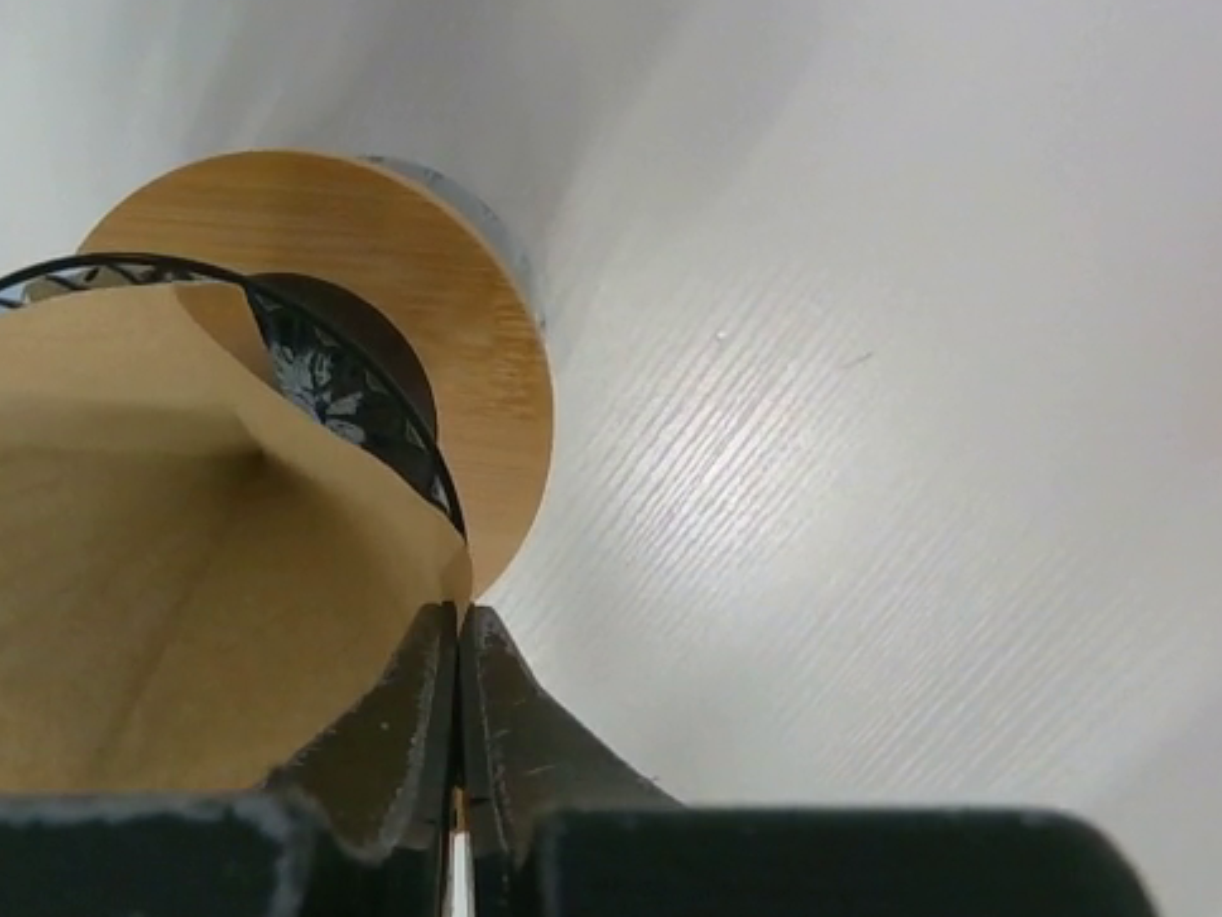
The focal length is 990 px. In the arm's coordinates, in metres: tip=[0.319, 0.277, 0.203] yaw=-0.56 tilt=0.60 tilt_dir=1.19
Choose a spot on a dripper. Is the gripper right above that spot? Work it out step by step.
Dripper: pixel (342, 375)
Going straight down, the gripper lands at: (508, 473)
Offset right in the picture ≈ -0.027 m
Offset up in the picture ≈ 0.030 m
Picture right, in the arm's axes = (cos(yaw), sin(yaw)) = (cos(-0.56), sin(-0.56)) = (0.847, -0.531)
Picture up, in the arm's axes = (-sin(yaw), cos(yaw)) = (0.531, 0.847)
Move = offset right · picture right + offset up · picture up = -0.027 · (0.847, -0.531) + 0.030 · (0.531, 0.847) = (-0.007, 0.040) m
Goal = tip + move = (0.319, 0.277) + (-0.007, 0.040) = (0.312, 0.317) m
Length of the move = √((-0.007)² + 0.040²) = 0.041 m
Lined up (within 0.02 m)? 0.041 ≥ 0.02, so no
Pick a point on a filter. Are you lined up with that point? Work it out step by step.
Filter: pixel (51, 582)
Going straight down, the gripper lands at: (508, 473)
Offset right in the picture ≈ -0.073 m
Offset up in the picture ≈ -0.002 m
Picture right, in the arm's axes = (cos(yaw), sin(yaw)) = (cos(-0.56), sin(-0.56)) = (0.847, -0.531)
Picture up, in the arm's axes = (-sin(yaw), cos(yaw)) = (0.531, 0.847)
Move = offset right · picture right + offset up · picture up = -0.073 · (0.847, -0.531) + (-0.002) · (0.531, 0.847) = (-0.063, 0.037) m
Goal = tip + move = (0.319, 0.277) + (-0.063, 0.037) = (0.256, 0.314) m
Length of the move = √((-0.063)² + 0.037²) = 0.073 m
Lined up (within 0.02 m)? 0.073 ≥ 0.02, so no
